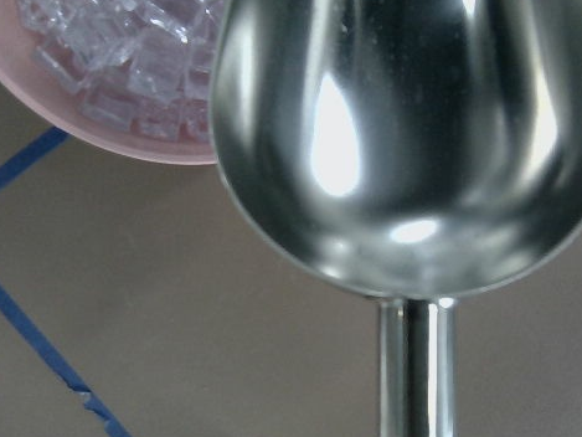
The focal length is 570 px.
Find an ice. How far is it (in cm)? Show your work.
Pixel: (159, 57)
Edge pixels: (150, 97), (166, 32)
Apparent span = sqrt((166 - 150)^2 + (97 - 32)^2) = 67 px
Real span: about 3.0 cm
Distance = focal length * real span / apparent span = 570 * 3.0 / 67 = 25.5 cm
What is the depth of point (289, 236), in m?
0.138
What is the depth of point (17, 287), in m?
0.333
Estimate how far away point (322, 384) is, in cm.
35.4
